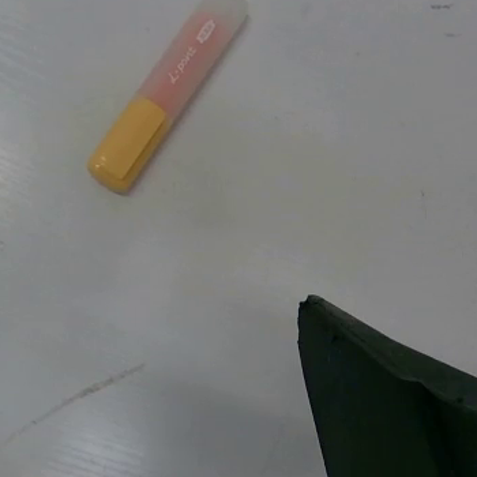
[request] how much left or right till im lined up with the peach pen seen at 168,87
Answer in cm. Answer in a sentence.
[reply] The horizontal offset in the image from the tool tip to the peach pen seen at 168,87 is 0.8 cm to the right.
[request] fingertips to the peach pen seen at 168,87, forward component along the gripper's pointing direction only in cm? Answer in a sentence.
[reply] Projected onto the approach axis, the distance from the fingertips to the peach pen seen at 168,87 comes to 14.6 cm.
